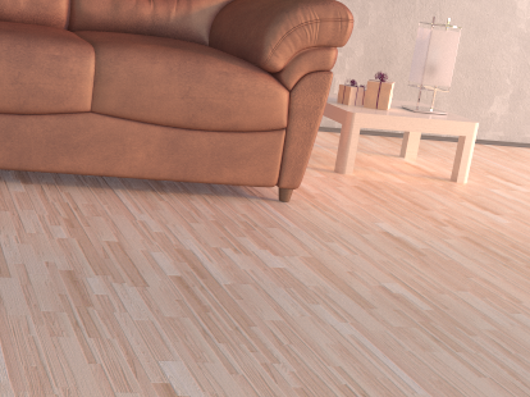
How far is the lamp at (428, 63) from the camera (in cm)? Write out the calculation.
Opposite edges: (441, 24), (425, 113)
Actual size ≈ 36.3 cm
Size in the image = sqrt((441 - 425)^2 + (113 - 24)^2) = 90 px
Focal length ≈ 1140 px
Distance from the camera = focal length * actual size / size in the image = 1140 * 36.3 / 90 = 459.8 cm
